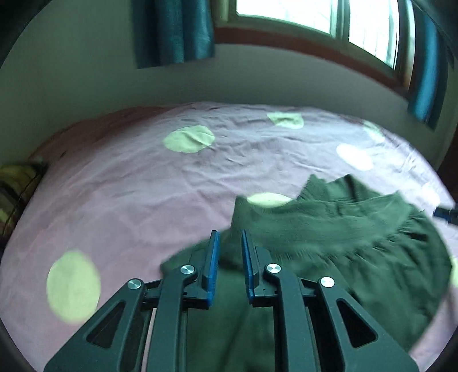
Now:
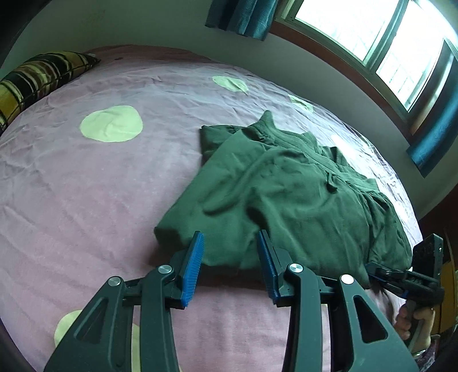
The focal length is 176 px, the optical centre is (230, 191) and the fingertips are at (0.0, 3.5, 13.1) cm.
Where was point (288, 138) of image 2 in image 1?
[285, 226]
